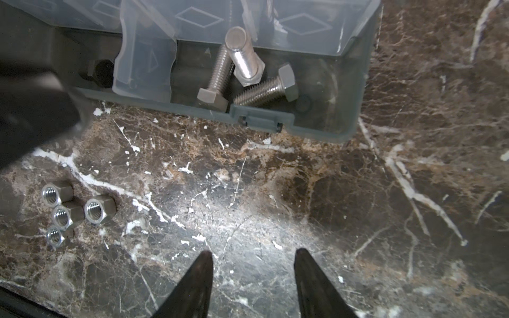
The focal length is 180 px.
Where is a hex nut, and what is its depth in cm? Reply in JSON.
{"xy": [67, 215], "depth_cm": 18.0}
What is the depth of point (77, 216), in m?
0.187
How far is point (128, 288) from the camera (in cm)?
18.6
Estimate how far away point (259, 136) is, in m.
0.158
